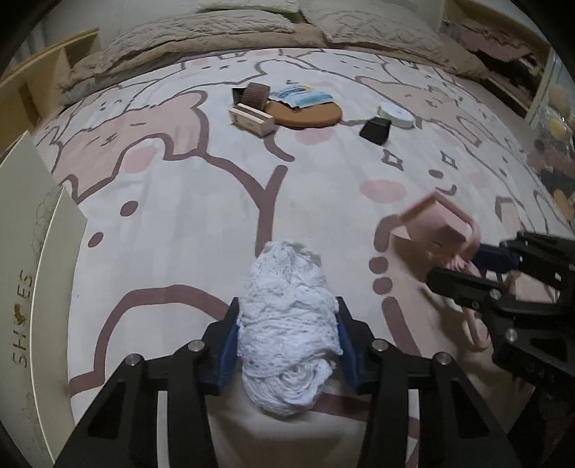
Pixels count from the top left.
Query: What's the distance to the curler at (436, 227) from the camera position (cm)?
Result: 10.4 centimetres.
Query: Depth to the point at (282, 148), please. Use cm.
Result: 20.7 centimetres.
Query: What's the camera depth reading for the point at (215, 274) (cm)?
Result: 13.2 centimetres.
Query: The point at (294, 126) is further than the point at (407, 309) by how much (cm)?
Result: 11.1 centimetres.
